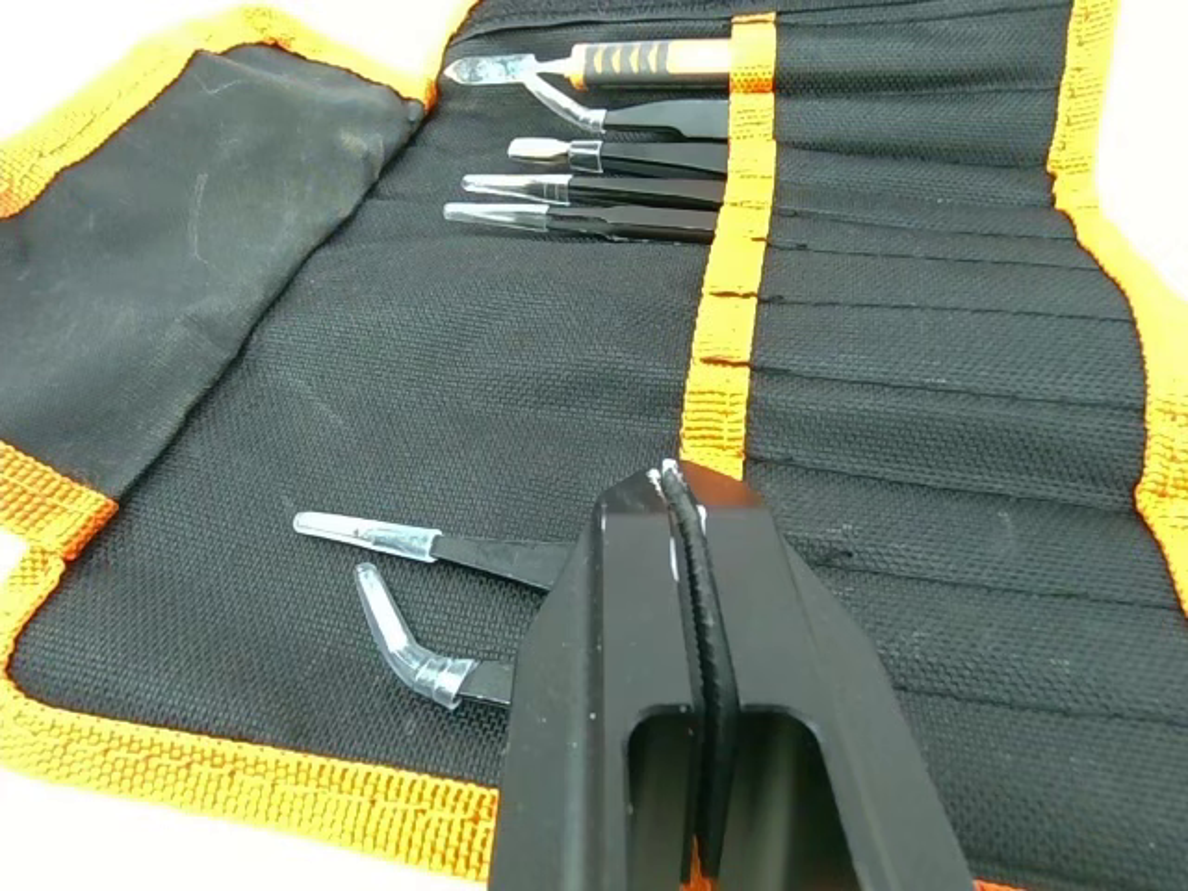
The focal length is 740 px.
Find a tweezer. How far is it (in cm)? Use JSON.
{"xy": [624, 221], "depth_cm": 15.3}
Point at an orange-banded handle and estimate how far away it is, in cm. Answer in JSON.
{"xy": [645, 64], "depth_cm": 17.4}
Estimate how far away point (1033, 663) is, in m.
0.089
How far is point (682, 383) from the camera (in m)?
0.121
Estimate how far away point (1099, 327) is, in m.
0.118
